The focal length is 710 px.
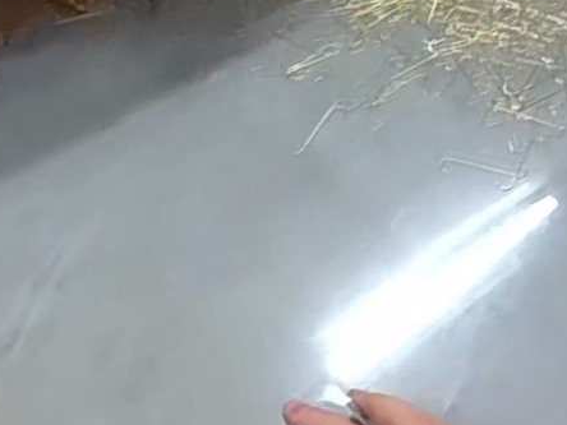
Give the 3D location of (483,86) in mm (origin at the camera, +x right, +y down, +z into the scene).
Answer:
(164, -104, 568)

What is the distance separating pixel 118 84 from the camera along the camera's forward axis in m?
0.609

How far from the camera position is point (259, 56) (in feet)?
2.051

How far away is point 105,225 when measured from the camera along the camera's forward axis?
1.589 ft

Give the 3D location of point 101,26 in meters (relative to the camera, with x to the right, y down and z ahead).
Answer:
(-0.162, -0.169, 0.675)

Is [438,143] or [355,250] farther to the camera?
[438,143]

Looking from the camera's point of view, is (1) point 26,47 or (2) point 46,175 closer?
(2) point 46,175

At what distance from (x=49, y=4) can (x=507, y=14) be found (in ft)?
1.436

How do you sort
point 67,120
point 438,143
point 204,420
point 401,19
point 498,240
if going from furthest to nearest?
point 401,19, point 67,120, point 438,143, point 498,240, point 204,420

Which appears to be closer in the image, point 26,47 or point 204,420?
point 204,420

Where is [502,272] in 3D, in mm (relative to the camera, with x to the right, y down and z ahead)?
(135, 37, 425)

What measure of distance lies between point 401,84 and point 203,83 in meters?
0.163

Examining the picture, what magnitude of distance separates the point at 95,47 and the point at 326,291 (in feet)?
1.119

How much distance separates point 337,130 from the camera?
542 mm

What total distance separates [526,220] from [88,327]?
0.919 feet

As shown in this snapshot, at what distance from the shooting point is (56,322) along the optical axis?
17.39 inches

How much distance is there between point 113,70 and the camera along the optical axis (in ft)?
2.046

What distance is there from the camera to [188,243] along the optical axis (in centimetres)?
46.5

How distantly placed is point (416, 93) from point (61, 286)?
0.301m

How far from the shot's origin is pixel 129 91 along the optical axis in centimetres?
60.3

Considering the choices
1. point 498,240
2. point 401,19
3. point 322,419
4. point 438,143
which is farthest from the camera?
point 401,19

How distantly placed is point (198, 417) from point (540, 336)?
0.196 meters

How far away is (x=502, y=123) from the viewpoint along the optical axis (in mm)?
536
